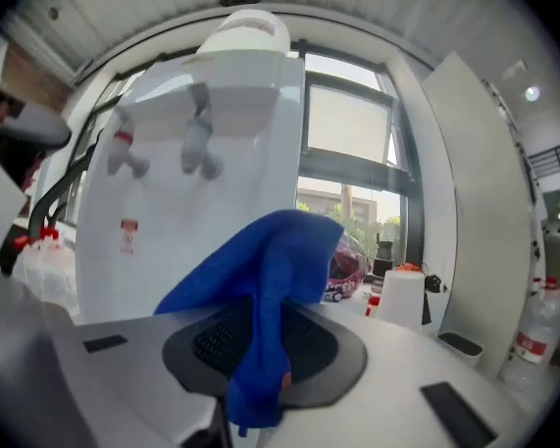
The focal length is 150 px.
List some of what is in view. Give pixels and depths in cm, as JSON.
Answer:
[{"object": "dispenser", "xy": [231, 174], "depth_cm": 15.5}, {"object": "cloth", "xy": [272, 273], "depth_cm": 9.4}]

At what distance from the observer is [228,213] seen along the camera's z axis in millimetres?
150

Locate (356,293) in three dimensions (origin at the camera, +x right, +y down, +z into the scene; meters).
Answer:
(0.333, 0.299, 0.574)

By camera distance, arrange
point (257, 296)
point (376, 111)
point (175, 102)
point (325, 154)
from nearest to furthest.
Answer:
1. point (257, 296)
2. point (175, 102)
3. point (325, 154)
4. point (376, 111)

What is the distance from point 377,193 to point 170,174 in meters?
1.14

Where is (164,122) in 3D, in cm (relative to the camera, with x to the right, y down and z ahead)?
(-15.0, -13.6, 14.1)

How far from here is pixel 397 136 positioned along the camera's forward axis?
0.96 metres

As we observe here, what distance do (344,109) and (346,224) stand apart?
900 millimetres

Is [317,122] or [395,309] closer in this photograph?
[395,309]

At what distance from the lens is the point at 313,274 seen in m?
0.10

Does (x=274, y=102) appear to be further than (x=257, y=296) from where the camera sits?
Yes

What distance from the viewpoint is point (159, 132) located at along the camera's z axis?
0.15m

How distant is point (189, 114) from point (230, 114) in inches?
2.16

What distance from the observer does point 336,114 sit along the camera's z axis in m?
0.94

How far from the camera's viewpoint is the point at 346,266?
495 mm

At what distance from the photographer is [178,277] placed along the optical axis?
0.14m

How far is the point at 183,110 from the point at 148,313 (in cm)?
26.2

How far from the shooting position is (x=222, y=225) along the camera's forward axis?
148mm
